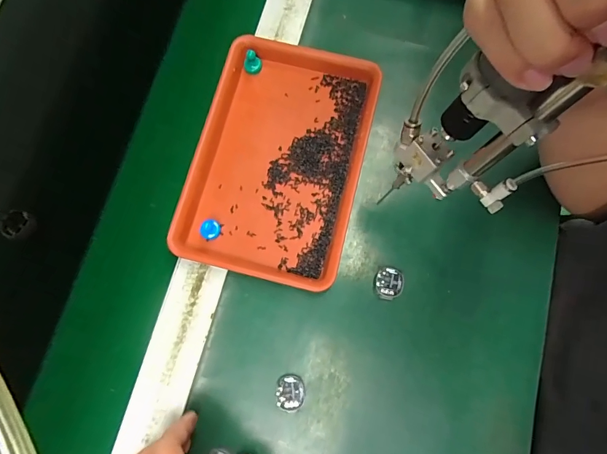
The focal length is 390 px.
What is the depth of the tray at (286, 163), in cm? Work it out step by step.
Endpoints: (304, 47), (246, 275)
Actual size ≈ 23.0 cm
Size in the image = √((304 - 246)² + (275 - 47)²) = 235 px
Distance from the camera = focal length × actual size / size in the image = 390 × 23.0 / 235 = 38.2 cm
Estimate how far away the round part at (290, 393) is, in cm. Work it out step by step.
Endpoints: (290, 373), (290, 412)
Actual size ≈ 3.4 cm
Size in the image = 412 - 373 = 39 px
Distance from the camera = focal length × actual size / size in the image = 390 × 3.4 / 39 = 34.0 cm
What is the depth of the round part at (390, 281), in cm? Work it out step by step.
Endpoints: (389, 266), (389, 300)
Actual size ≈ 3.1 cm
Size in the image = 300 - 266 = 34 px
Distance from the camera = focal length × actual size / size in the image = 390 × 3.1 / 34 = 35.6 cm
